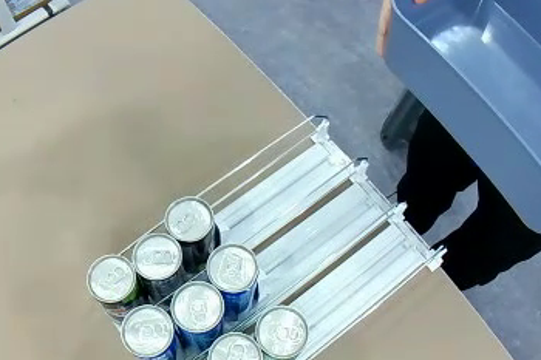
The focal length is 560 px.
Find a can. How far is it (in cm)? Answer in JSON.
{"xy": [198, 303], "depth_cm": 53.5}
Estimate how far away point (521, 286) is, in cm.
157.1
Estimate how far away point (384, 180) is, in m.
1.70
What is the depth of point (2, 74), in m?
0.81
